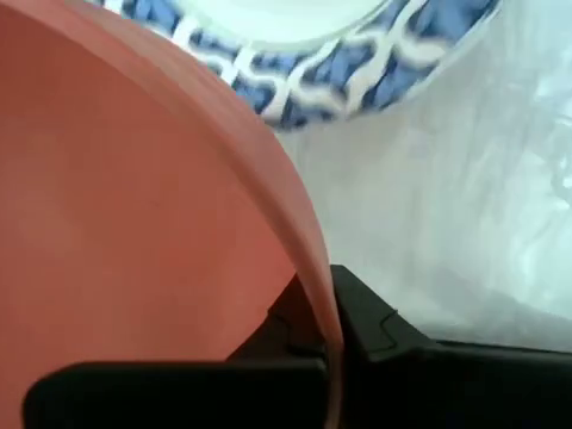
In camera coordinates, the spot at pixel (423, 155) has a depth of 7.3 inches.
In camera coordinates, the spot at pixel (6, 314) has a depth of 5.2 inches.
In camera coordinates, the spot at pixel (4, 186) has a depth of 4.9 inches.
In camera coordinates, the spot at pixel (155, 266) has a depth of 5.3 inches.
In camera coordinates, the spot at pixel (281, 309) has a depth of 3.0 inches.
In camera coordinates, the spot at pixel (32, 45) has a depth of 4.0 inches.
